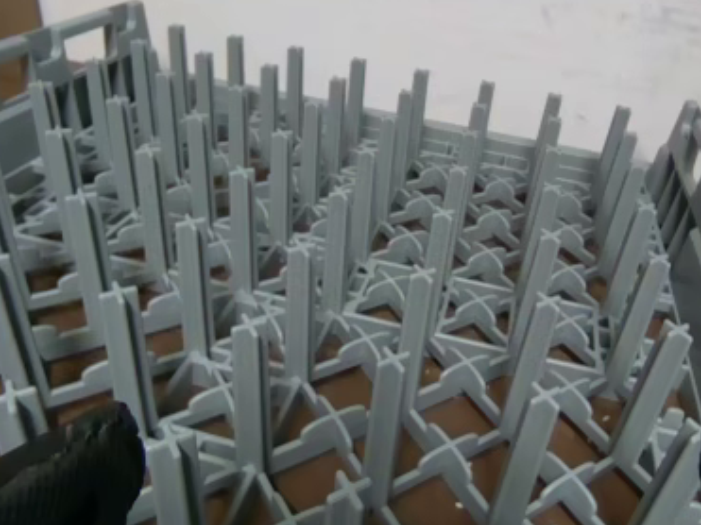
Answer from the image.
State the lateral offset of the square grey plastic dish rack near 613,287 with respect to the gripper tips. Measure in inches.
Right 4.8 inches.

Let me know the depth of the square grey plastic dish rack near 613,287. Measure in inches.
15.0 inches.

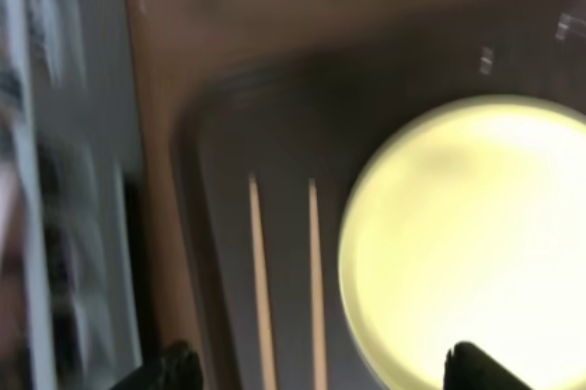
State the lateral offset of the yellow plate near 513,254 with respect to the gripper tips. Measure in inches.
Right 4.6 inches.

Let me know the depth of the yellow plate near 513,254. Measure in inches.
10.5 inches.

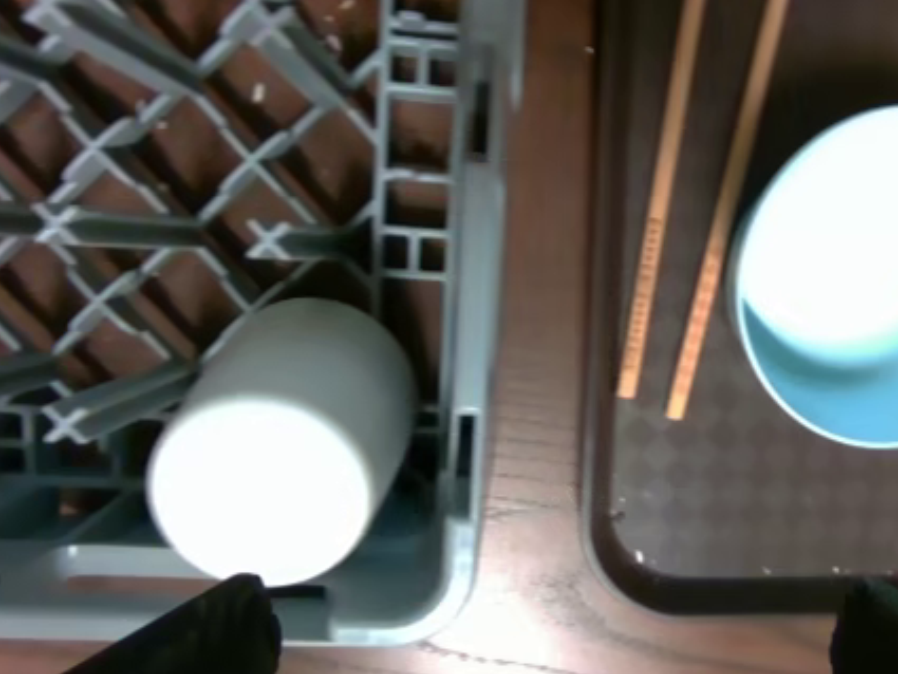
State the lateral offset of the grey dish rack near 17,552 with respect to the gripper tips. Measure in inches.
Left 6.4 inches.

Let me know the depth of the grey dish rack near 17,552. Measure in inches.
8.3 inches.

